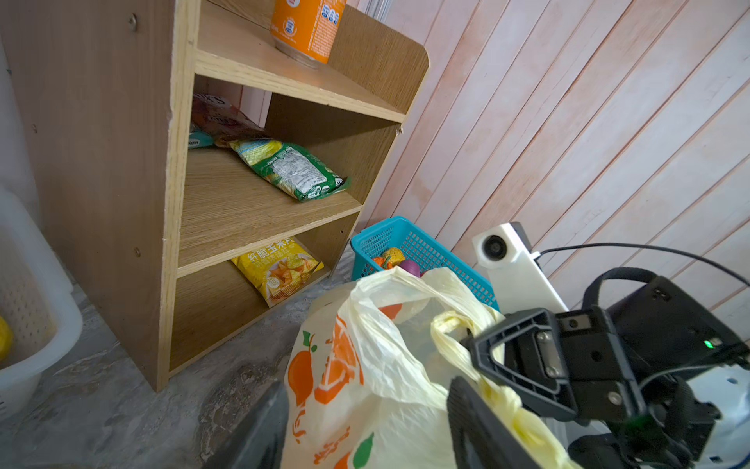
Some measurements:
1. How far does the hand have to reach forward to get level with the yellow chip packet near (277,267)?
Counting only the direction the gripper points, the yellow chip packet near (277,267) is ahead of the jaw tips by 319 mm.
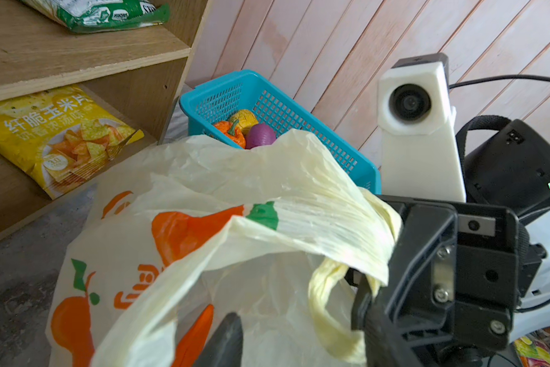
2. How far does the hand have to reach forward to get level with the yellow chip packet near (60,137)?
Counting only the direction the gripper points, the yellow chip packet near (60,137) is ahead of the jaw tips by 239 mm.
